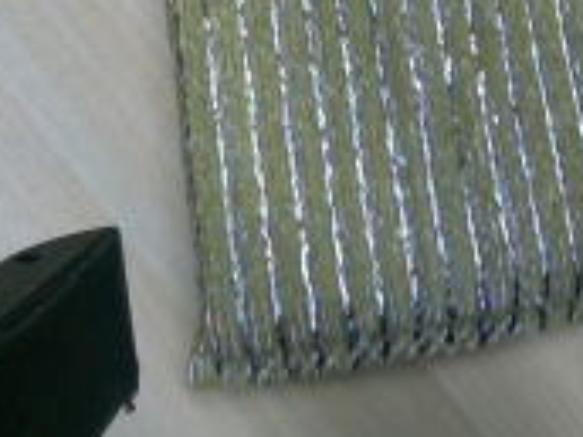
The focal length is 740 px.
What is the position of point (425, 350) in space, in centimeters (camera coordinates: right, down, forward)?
(2.7, 2.7, 14.7)

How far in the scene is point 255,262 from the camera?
152 mm

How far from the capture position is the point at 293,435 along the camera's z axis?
150mm

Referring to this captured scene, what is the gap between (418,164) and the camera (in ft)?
0.499

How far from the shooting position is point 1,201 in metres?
0.157

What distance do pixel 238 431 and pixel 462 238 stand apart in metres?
0.059

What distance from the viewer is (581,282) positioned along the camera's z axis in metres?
0.146

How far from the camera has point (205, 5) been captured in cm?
15.8

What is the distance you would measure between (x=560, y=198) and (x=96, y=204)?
0.312 ft

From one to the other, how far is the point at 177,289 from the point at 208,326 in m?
0.010

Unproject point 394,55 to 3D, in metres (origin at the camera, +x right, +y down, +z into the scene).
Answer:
(0.022, -0.035, 0.155)

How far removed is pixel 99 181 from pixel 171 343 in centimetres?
3.6

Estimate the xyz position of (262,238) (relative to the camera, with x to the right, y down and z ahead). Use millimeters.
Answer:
(-5, 4, 153)

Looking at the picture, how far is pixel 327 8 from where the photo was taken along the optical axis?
0.514ft

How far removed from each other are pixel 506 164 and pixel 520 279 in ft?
0.080

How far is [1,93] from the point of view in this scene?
0.159 m

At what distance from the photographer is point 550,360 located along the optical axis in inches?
5.83

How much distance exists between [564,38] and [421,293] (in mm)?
64
